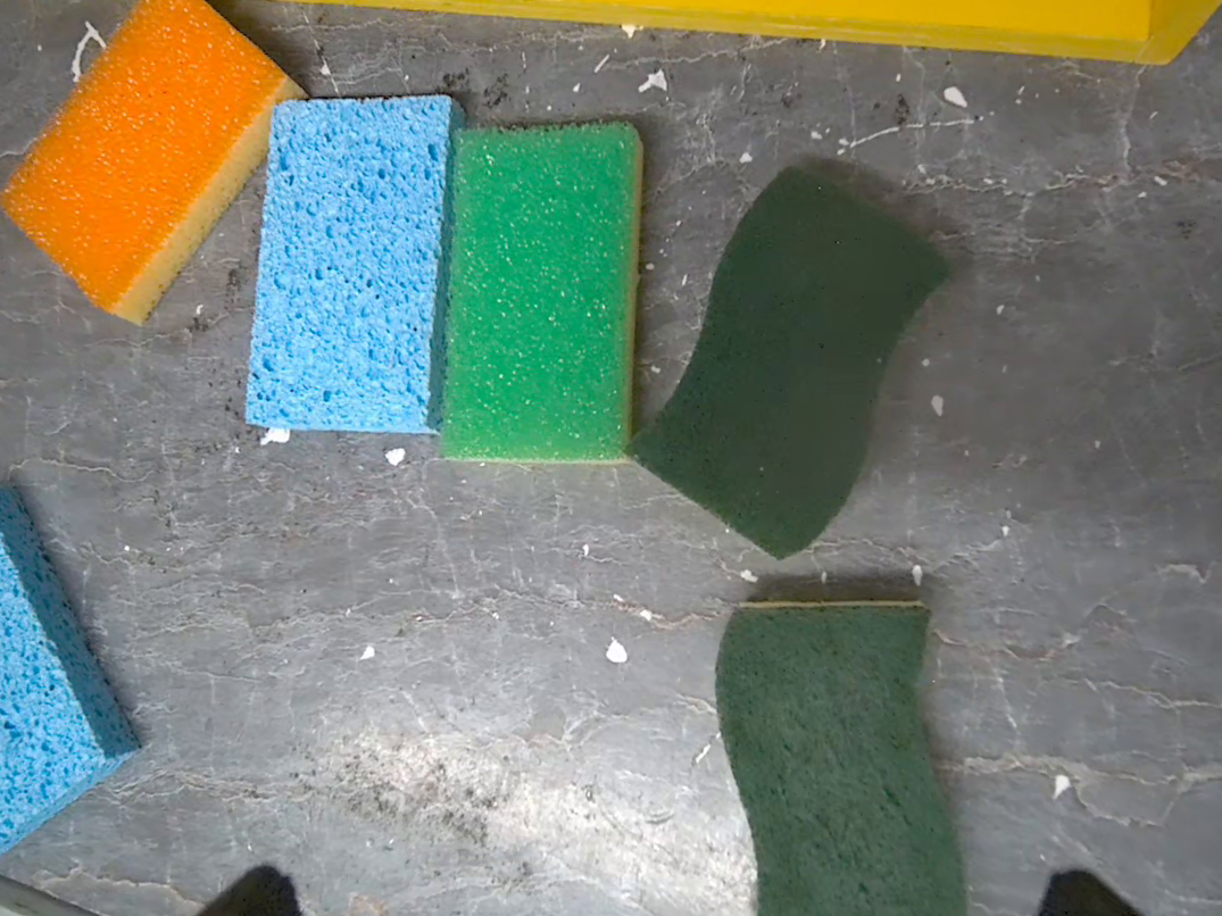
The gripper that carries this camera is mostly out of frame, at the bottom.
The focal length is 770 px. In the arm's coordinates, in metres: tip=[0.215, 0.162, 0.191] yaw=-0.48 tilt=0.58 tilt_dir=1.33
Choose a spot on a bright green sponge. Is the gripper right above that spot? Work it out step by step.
Bright green sponge: pixel (541, 189)
Going straight down, the gripper lands at: (740, 676)
Gap right in the picture ≈ -0.069 m
Gap up in the picture ≈ 0.161 m
Picture right, in the arm's axes = (cos(yaw), sin(yaw)) = (cos(-0.48), sin(-0.48)) = (0.887, -0.462)
Picture up, in the arm's axes = (-sin(yaw), cos(yaw)) = (0.462, 0.887)
Move = gap right * picture right + gap up * picture up = -0.069 * (0.887, -0.462) + 0.161 * (0.462, 0.887) = (0.013, 0.175) m
Goal = tip + move = (0.215, 0.162) + (0.013, 0.175) = (0.228, 0.337) m
Length of the move = sqrt(0.013^2 + 0.175^2) = 0.175 m
Lined up (within 0.02 m)? 0.175 >= 0.02, so no
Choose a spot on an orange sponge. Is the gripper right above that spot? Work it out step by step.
Orange sponge: pixel (117, 193)
Going straight down, the gripper lands at: (740, 676)
Gap right in the picture ≈ -0.243 m
Gap up in the picture ≈ 0.173 m
Picture right, in the arm's axes = (cos(yaw), sin(yaw)) = (cos(-0.48), sin(-0.48)) = (0.887, -0.462)
Picture up, in the arm's axes = (-sin(yaw), cos(yaw)) = (0.462, 0.887)
Move = gap right * picture right + gap up * picture up = -0.243 * (0.887, -0.462) + 0.173 * (0.462, 0.887) = (-0.136, 0.266) m
Goal = tip + move = (0.215, 0.162) + (-0.136, 0.266) = (0.079, 0.428) m
Length of the move = sqrt((-0.136)^2 + 0.266^2) = 0.299 m
Lined up (within 0.02 m)? 0.299 >= 0.02, so no
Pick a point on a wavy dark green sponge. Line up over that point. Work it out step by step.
Wavy dark green sponge: pixel (761, 434)
Going straight down, the gripper lands at: (740, 676)
Gap right in the picture ≈ 0.008 m
Gap up in the picture ≈ 0.075 m
Picture right, in the arm's axes = (cos(yaw), sin(yaw)) = (cos(-0.48), sin(-0.48)) = (0.887, -0.462)
Picture up, in the arm's axes = (-sin(yaw), cos(yaw)) = (0.462, 0.887)
Move = gap right * picture right + gap up * picture up = 0.008 * (0.887, -0.462) + 0.075 * (0.462, 0.887) = (0.042, 0.063) m
Goal = tip + move = (0.215, 0.162) + (0.042, 0.063) = (0.257, 0.225) m
Length of the move = sqrt(0.042^2 + 0.063^2) = 0.076 m
Already lined up (within 0.02 m)? 0.076 >= 0.02, so no
